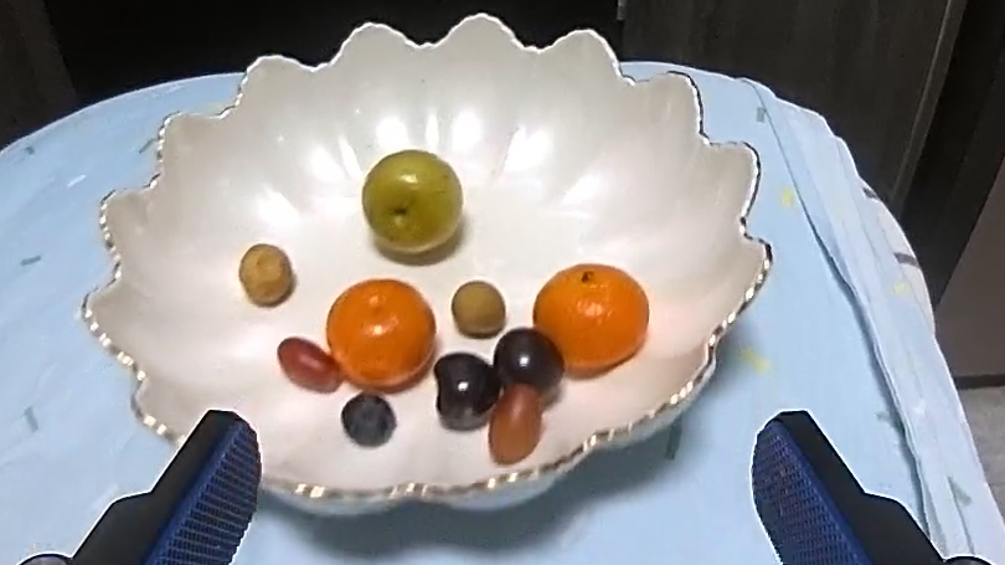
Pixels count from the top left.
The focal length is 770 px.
Q: Relative to where the white scalloped bowl near column 573, row 160 is in the frame, is the blueberry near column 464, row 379 up or down?
A: down
Q: Please say whether the green fruit near column 408, row 188 appears left or right of the white scalloped bowl near column 573, row 160 in the photo.
A: left
Q: Based on the photo, is the green fruit near column 408, row 188 narrow enough to grip with fingers that open to 1.9 centimeters? True or false?
A: false
